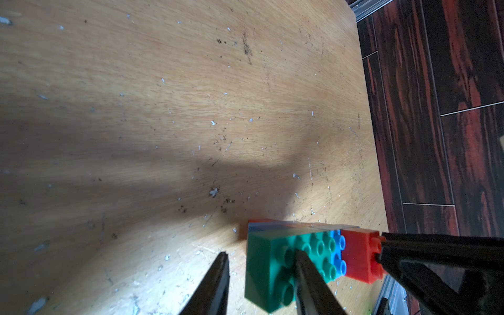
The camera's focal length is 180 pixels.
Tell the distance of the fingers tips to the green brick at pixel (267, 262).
It's 0.6 inches.

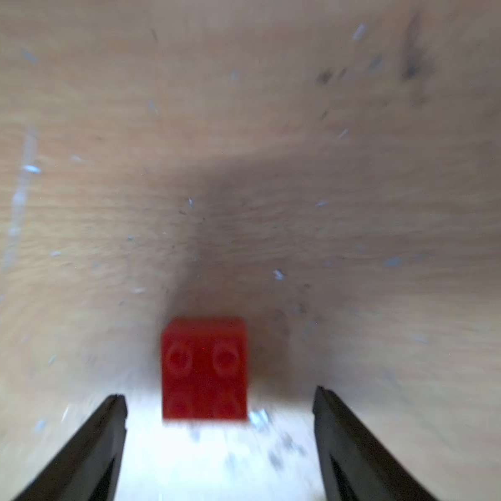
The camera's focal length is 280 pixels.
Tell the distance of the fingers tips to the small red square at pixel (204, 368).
It's 0.5 inches.

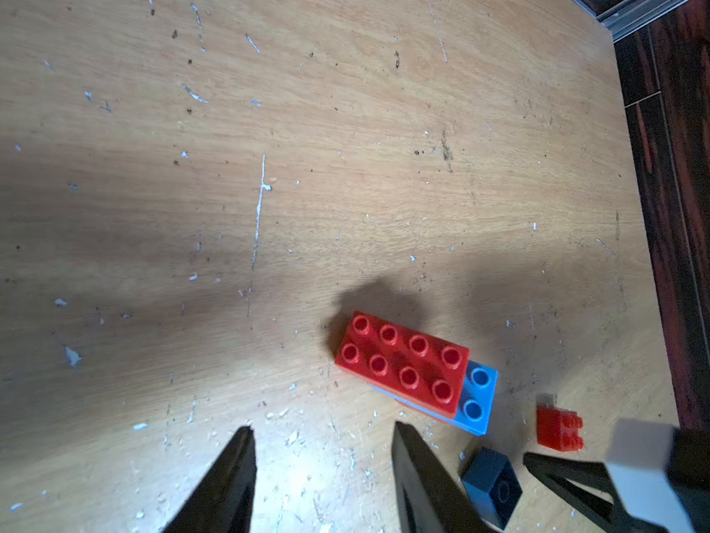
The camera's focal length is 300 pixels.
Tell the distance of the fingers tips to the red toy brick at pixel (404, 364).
It's 3.0 inches.

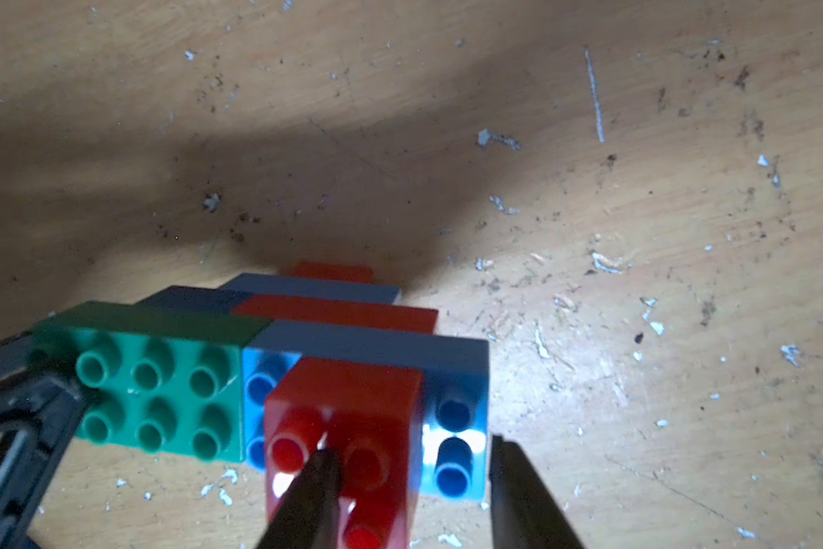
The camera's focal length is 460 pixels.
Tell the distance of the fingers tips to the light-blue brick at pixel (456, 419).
It's 0.7 inches.

